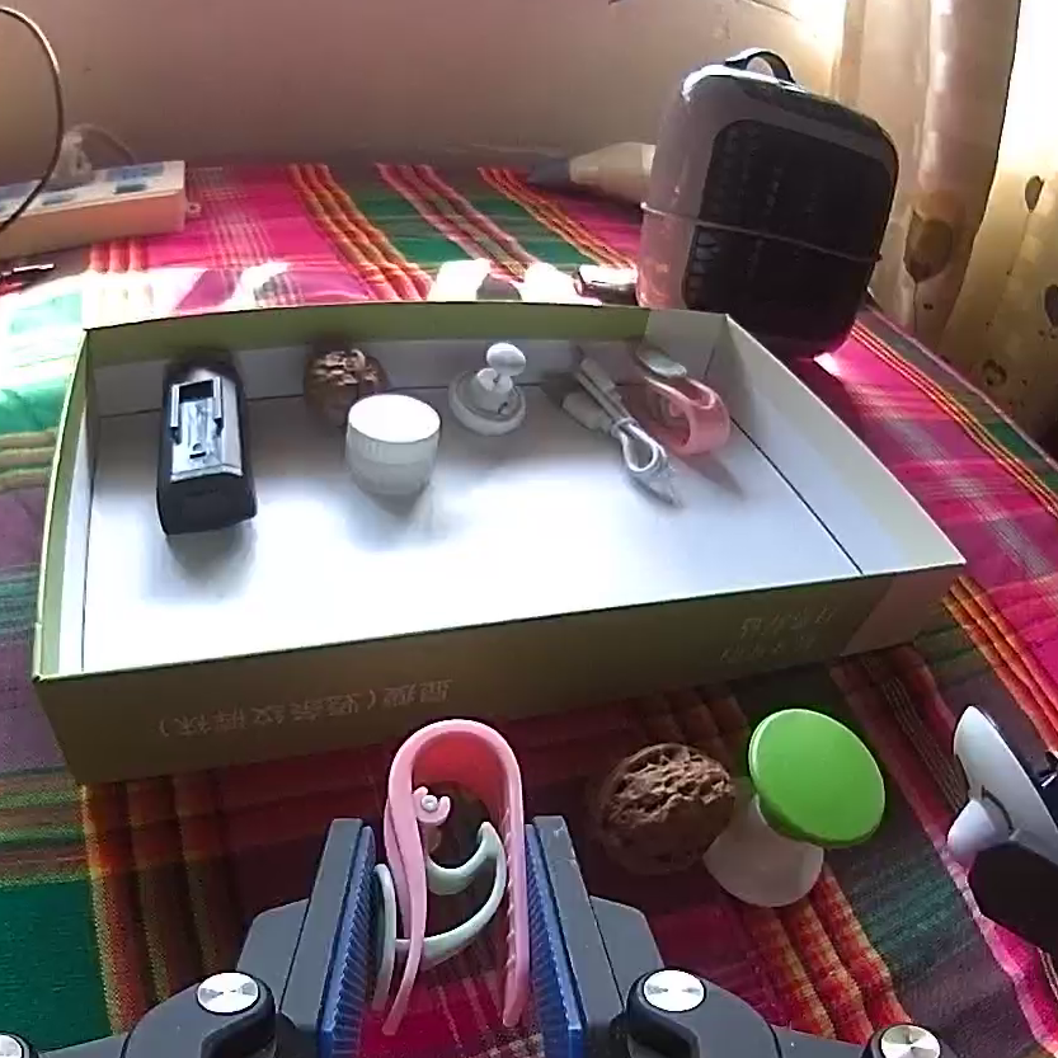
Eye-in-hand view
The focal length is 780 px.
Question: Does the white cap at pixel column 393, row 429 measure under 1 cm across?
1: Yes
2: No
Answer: 2

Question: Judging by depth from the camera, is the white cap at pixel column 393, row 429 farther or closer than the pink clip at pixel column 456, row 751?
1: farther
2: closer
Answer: 1

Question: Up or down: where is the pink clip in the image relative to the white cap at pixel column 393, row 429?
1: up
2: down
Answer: 2

